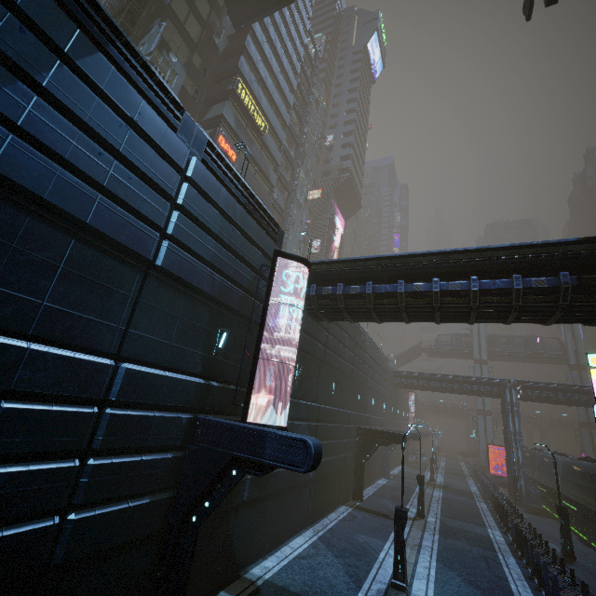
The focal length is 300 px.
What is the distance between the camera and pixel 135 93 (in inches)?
273

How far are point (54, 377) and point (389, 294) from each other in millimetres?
11639

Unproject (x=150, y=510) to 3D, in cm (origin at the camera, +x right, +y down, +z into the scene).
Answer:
(-347, 500, 700)

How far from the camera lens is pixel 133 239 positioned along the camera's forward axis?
6789mm

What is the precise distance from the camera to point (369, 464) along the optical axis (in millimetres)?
27344

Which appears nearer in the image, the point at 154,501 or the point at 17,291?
the point at 17,291

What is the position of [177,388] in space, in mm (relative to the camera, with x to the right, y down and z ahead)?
(-3152, 2373, 7789)

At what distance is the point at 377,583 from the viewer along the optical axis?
36.0ft

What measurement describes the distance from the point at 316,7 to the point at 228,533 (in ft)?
326

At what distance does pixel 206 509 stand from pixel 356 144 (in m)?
62.5

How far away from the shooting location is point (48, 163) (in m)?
5.36

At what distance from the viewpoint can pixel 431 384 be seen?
1467 inches

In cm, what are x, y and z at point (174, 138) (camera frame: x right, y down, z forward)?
(-328, -424, 791)

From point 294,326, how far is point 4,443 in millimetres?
9542

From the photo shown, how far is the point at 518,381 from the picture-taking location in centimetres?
3434

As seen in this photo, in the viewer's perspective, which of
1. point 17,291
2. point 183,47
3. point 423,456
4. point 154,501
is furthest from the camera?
point 423,456

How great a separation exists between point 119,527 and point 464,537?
63.8 ft

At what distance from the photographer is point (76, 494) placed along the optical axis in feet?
18.7

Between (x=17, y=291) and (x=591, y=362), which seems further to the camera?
(x=591, y=362)

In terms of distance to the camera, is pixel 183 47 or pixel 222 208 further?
pixel 183 47

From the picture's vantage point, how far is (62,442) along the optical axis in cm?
544

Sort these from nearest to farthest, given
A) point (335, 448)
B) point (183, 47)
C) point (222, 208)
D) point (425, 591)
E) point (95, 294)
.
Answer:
point (95, 294) → point (222, 208) → point (425, 591) → point (335, 448) → point (183, 47)

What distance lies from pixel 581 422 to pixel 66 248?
67.8m
